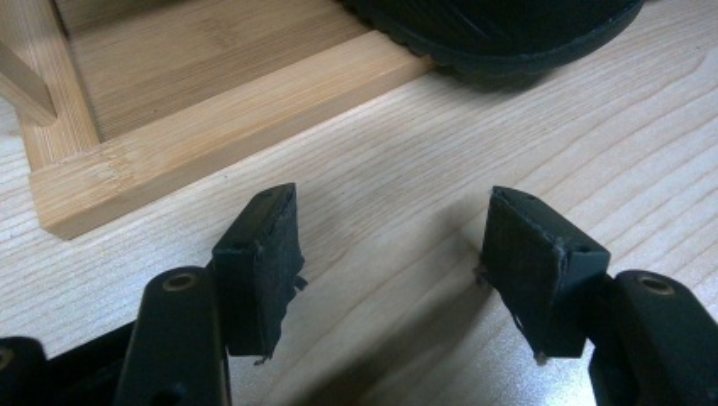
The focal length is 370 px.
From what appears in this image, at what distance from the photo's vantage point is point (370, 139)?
125 millimetres

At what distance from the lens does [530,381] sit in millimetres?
93

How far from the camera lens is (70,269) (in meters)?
0.105

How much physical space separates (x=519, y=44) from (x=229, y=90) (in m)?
0.090

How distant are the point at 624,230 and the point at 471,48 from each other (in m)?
0.073

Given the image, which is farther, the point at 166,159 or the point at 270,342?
the point at 166,159

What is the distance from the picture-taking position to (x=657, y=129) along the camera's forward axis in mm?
129

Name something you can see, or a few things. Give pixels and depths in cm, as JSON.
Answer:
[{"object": "dark shoe", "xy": [500, 43], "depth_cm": 10.6}]

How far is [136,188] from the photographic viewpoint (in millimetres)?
106

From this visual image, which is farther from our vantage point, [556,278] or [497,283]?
[497,283]

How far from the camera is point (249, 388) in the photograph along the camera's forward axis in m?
0.092

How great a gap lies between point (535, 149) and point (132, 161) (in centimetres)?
12.8

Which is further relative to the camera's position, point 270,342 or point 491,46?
point 491,46

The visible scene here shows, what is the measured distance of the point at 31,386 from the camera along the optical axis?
0.050 m

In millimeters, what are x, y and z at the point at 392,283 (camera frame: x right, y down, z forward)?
(9, 23, 104)

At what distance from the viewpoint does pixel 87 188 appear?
104 millimetres

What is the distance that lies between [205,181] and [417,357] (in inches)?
3.24

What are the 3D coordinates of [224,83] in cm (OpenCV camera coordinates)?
(-4.7, -4.2, 12.8)
